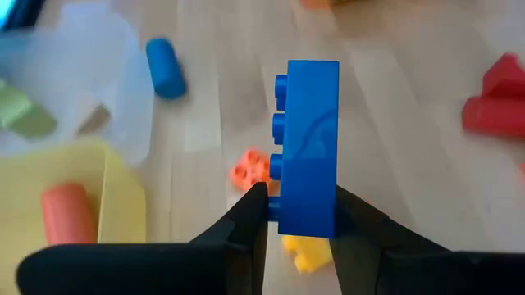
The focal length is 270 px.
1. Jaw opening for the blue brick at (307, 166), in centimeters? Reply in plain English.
The width across the blue brick at (307, 166) works out to 1.9 centimetres.
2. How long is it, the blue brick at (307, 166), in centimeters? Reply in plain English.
The span of the blue brick at (307, 166) along its longest direction is 6.3 centimetres.
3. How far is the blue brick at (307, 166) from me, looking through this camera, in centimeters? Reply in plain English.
In this image, the depth of the blue brick at (307, 166) is roughly 9.4 centimetres.
